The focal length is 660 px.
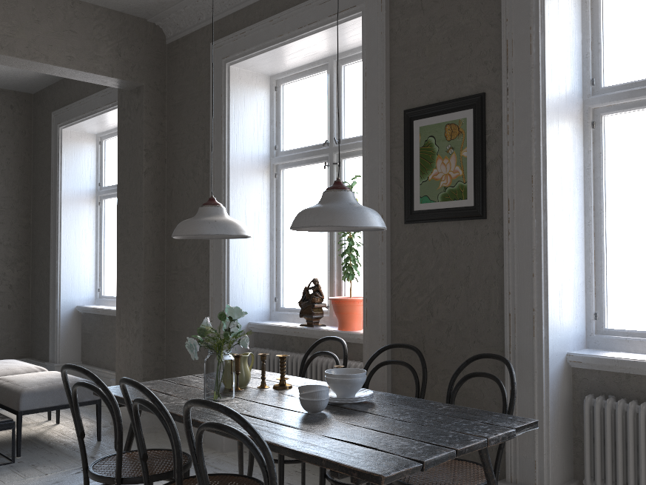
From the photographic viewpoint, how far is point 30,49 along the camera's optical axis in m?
4.79

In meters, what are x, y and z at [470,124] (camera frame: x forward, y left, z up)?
(3.21, -0.73, 0.58)

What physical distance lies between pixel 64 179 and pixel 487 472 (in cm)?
596

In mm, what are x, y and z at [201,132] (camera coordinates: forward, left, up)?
(5076, 922, 840)

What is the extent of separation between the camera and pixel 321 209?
2431 mm

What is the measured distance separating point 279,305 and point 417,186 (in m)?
1.88

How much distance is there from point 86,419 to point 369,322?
10.8ft

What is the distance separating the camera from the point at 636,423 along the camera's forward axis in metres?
2.73

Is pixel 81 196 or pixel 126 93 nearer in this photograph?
pixel 126 93

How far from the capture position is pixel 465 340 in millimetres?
3220

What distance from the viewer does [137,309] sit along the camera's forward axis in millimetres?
5350

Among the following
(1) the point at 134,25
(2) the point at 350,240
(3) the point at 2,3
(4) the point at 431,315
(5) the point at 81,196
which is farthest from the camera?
(5) the point at 81,196

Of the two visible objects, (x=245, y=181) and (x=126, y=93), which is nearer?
(x=245, y=181)

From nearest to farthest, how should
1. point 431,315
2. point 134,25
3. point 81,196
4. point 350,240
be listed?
point 431,315 < point 350,240 < point 134,25 < point 81,196

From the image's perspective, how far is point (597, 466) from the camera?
2.81 m

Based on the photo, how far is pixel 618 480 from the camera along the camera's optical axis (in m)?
2.74

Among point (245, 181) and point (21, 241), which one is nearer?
point (245, 181)

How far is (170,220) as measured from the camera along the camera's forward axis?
5.39 m

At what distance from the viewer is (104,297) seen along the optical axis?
7.18 m

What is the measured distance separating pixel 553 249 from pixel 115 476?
214 centimetres

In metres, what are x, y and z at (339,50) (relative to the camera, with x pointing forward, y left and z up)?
(4.43, -0.11, 1.29)

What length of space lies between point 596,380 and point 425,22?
6.59 ft

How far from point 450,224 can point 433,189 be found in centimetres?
21
